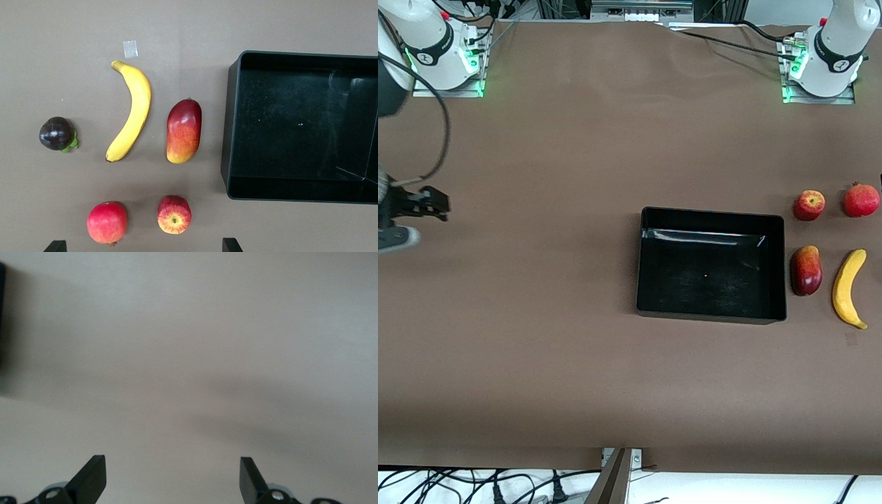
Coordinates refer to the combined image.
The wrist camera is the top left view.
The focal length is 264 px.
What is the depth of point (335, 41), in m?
0.487
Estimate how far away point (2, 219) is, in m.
0.556
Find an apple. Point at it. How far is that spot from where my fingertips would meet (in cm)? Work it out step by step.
Where the fingertips would meet: pixel (146, 245), depth ~ 16.4 cm
Apple: pixel (174, 215), depth ~ 48.6 cm
Forward = object depth - fingertip depth = 48.6 - 16.4 = 32.2 cm
Right of the fingertips ~ 3.2 cm
Down from the fingertips ~ 6.6 cm
Total distance = sqrt(forward**2 + right**2 + down**2) = sqrt(32.2**2 + 3.2**2 + 6.6**2) = 33.0 cm
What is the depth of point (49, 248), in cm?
13.7
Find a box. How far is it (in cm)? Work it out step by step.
Pixel: (230, 122)
Opposite edges: (298, 201), (303, 53)
Apparent span = sqrt((303 - 298)**2 + (201 - 53)**2) = 148 px
True span ~ 24.0 cm
Depth = focal length * true span / apparent span = 264 * 24.0 / 148 = 42.8 cm
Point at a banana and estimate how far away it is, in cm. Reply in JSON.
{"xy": [132, 110], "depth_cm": 48.4}
